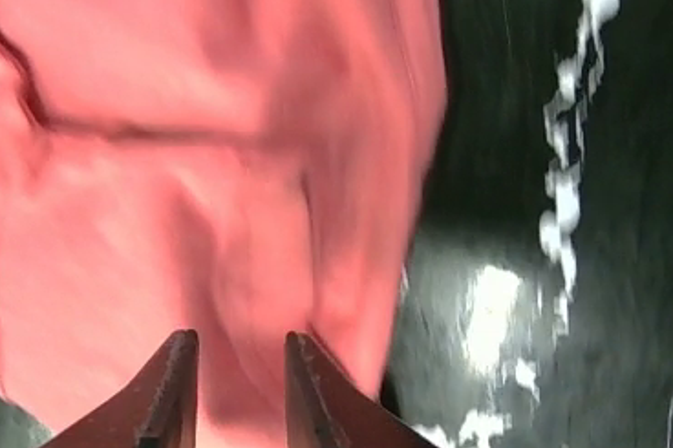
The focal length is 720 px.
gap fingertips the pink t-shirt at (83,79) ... 84 millimeters.
